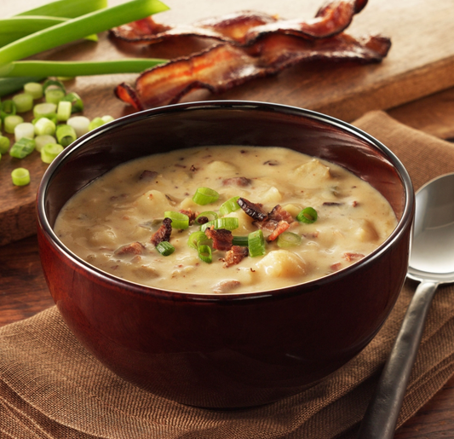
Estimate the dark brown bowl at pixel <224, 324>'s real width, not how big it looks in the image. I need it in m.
approximately 0.130 m
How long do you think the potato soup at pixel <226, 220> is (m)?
approximately 0.140 m
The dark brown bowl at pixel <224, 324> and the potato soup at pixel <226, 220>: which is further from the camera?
the potato soup
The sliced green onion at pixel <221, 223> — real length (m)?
approximately 0.016 m
